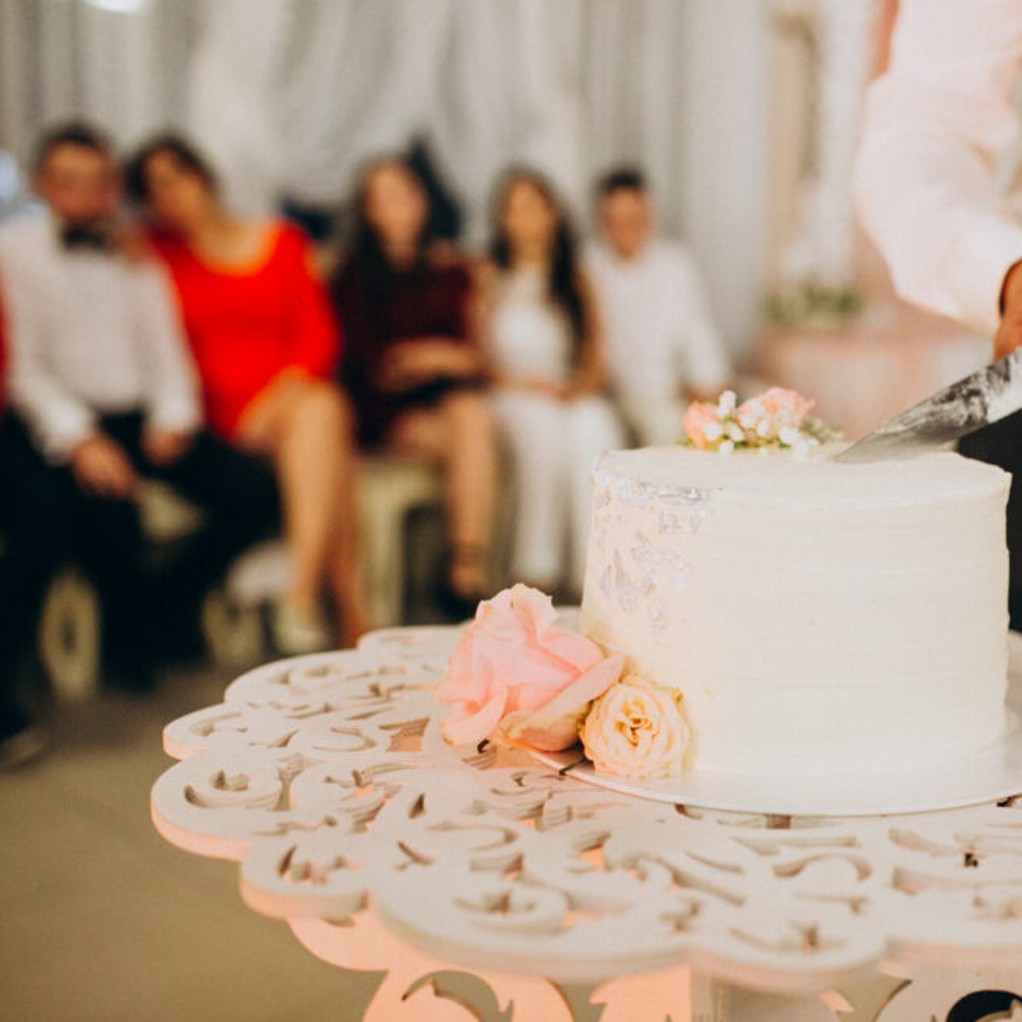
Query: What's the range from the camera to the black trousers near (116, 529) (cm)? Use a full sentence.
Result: The black trousers near (116, 529) lies at roughly 356.2 cm from the camera.
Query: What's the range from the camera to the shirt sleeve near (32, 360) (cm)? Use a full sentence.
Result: The shirt sleeve near (32, 360) lies at roughly 355.3 cm from the camera.
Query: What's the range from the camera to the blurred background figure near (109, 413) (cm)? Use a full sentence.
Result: The blurred background figure near (109, 413) lies at roughly 365.1 cm from the camera.
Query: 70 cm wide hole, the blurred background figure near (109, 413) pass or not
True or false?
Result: True
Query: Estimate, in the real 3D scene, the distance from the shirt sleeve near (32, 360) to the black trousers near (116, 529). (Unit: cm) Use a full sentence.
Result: The direct distance between the shirt sleeve near (32, 360) and the black trousers near (116, 529) works out to 38.8 cm.
